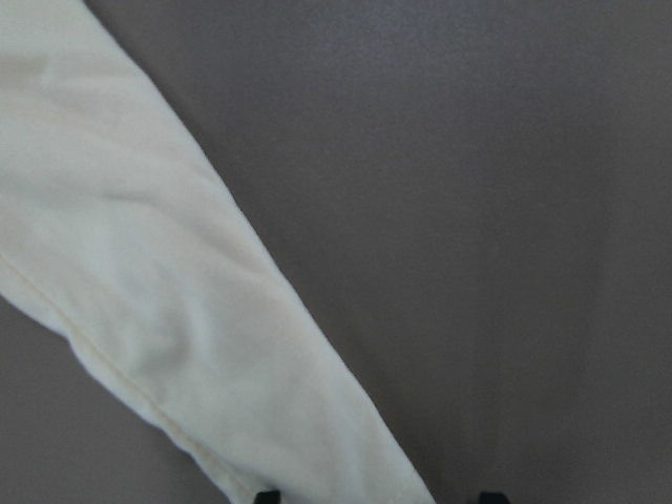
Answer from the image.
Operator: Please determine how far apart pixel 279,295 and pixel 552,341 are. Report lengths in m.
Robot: 0.085 m
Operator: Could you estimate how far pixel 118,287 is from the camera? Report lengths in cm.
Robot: 14.6 cm
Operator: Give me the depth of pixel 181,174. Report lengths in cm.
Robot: 13.9 cm
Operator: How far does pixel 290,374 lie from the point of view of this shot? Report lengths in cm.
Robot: 14.1 cm
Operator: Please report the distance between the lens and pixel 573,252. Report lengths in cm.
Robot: 14.7 cm
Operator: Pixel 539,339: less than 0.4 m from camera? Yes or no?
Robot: Yes
